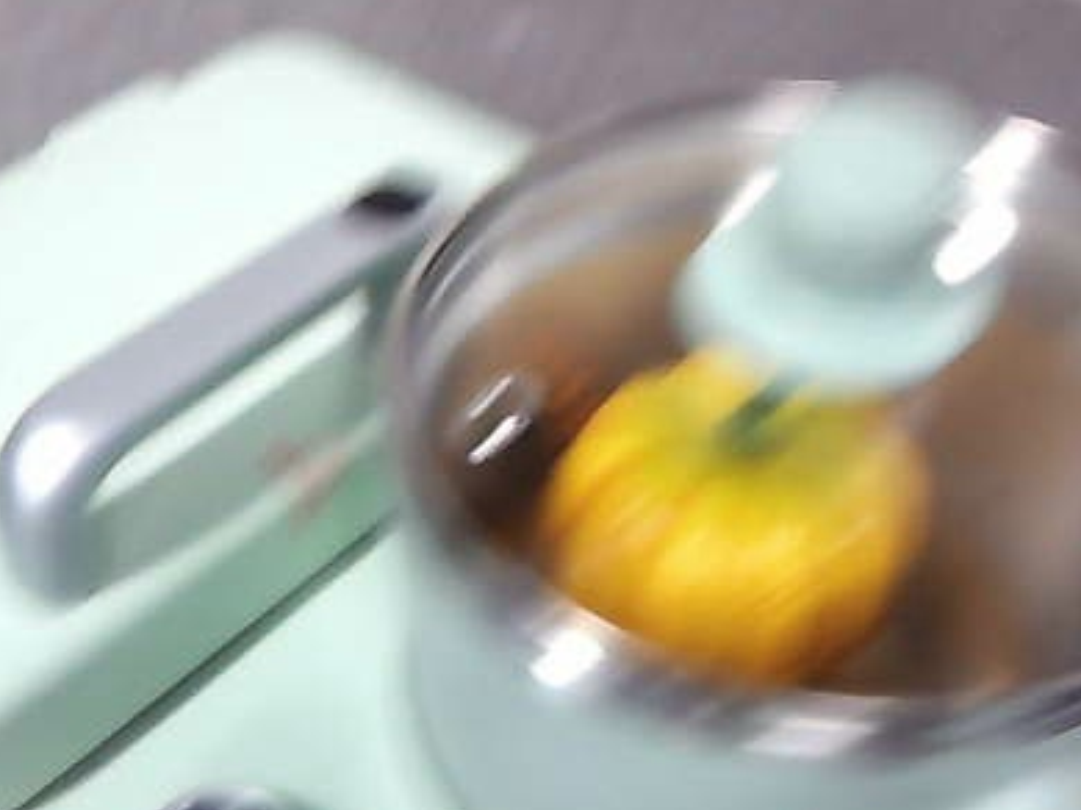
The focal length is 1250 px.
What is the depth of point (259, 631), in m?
0.311
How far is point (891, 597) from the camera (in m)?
0.273
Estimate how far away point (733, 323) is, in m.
0.215
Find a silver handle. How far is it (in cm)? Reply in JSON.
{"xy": [78, 431], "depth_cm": 25.8}
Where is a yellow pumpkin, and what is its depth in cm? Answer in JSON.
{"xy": [749, 545], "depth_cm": 25.9}
